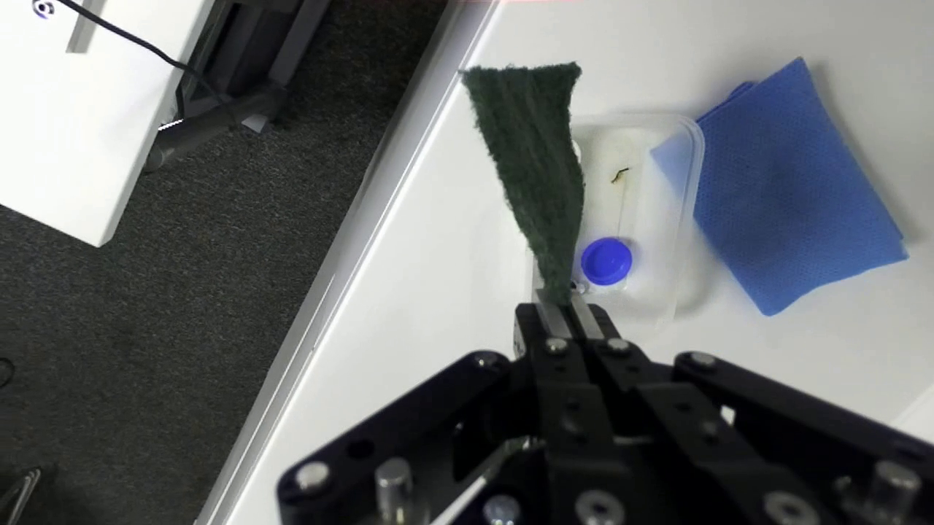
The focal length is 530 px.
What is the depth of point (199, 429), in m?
1.596
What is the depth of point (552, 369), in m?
0.115
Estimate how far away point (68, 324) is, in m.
1.416
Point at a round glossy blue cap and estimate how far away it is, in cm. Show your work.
Location: (606, 260)
Endpoints: (607, 237), (607, 285)
Size in the image = 285 - 237 = 48 px
True size: about 4.0 cm
Distance = focal length * true size / size in the image = 530 * 4.0 / 48 = 44.2 cm
